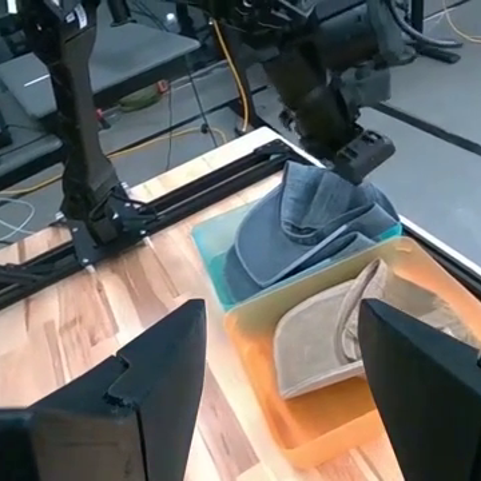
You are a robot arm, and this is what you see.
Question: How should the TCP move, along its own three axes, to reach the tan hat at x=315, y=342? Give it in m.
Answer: right 0.069; down 0.240; forward 0.346

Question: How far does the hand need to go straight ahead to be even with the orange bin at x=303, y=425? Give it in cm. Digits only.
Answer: 26.9

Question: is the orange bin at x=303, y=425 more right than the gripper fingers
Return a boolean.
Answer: true

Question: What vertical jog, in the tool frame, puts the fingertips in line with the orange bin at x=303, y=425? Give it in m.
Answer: down 0.293

